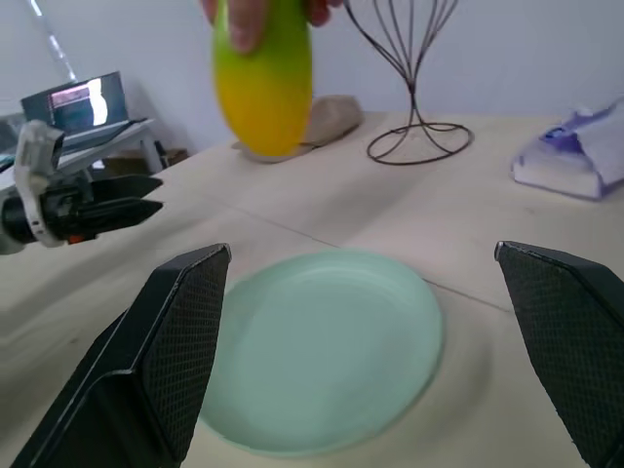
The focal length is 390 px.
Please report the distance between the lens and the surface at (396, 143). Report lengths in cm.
62.4 cm
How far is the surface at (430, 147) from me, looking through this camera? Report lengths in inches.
22.9 in
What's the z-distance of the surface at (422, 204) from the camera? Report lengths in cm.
45.1 cm
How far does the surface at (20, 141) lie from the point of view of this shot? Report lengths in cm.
36.7 cm
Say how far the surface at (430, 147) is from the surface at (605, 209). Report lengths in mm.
262 mm
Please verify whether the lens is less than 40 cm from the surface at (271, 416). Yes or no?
Yes
